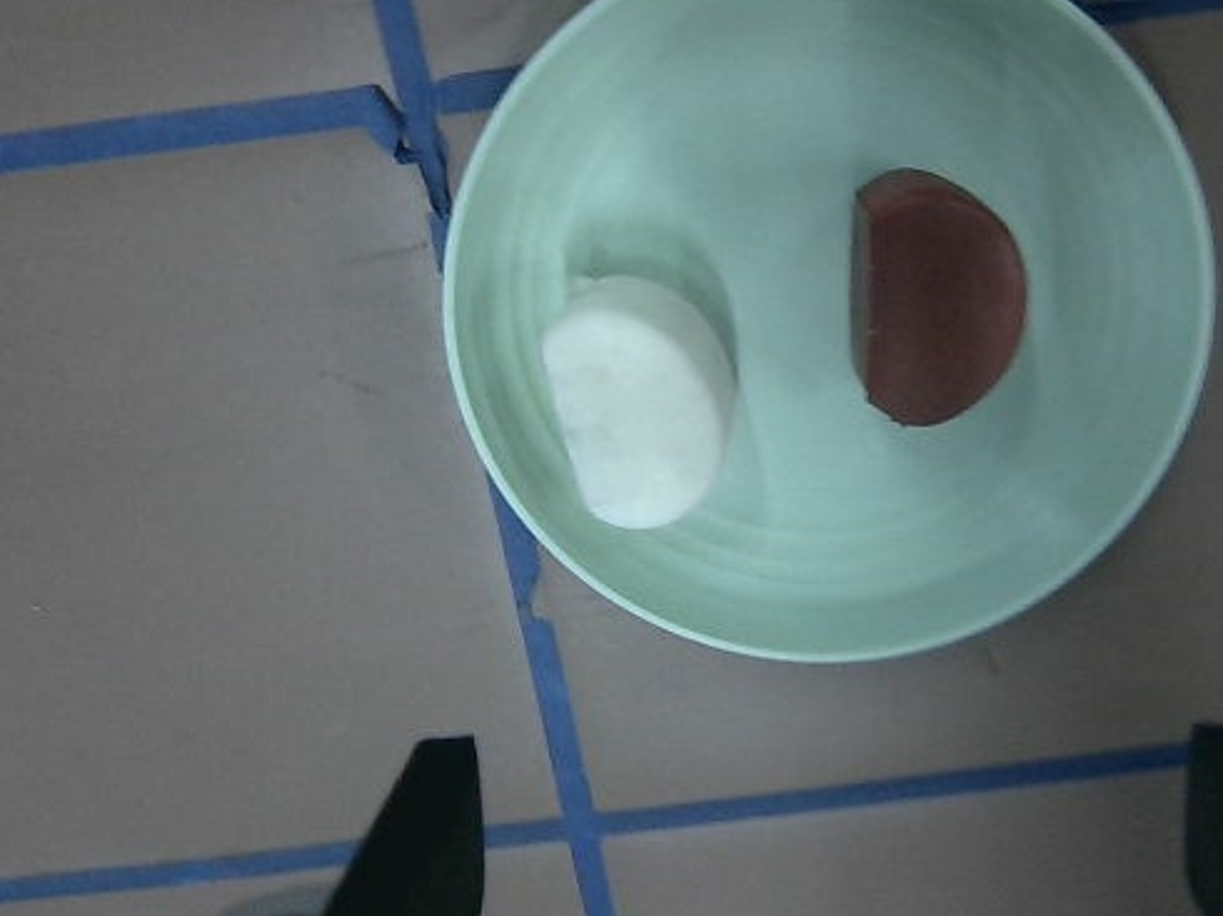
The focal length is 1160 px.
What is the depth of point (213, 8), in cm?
29.4
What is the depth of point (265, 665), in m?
0.36
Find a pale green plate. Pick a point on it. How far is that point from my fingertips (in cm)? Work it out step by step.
Where the fingertips would meet: at (825, 764), depth ≈ 16.0 cm
Pale green plate: at (692, 133), depth ≈ 30.2 cm
Forward = object depth − fingertip depth = 30.2 − 16.0 = 14.2 cm
Right of the fingertips ≈ -2.4 cm
Down from the fingertips ≈ -11.4 cm
Total distance = √(forward² + right² + down²) = √(14.2² + (-2.4)² + (-11.4)²) = 18.4 cm
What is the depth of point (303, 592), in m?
0.35
